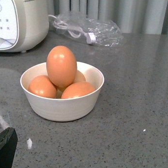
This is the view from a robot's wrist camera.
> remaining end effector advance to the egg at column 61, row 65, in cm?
The egg at column 61, row 65: 16.4cm.
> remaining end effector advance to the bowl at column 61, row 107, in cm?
The bowl at column 61, row 107: 12.2cm.
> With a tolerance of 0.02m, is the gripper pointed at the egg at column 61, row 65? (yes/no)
no
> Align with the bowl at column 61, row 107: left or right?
Left, judging by the image.
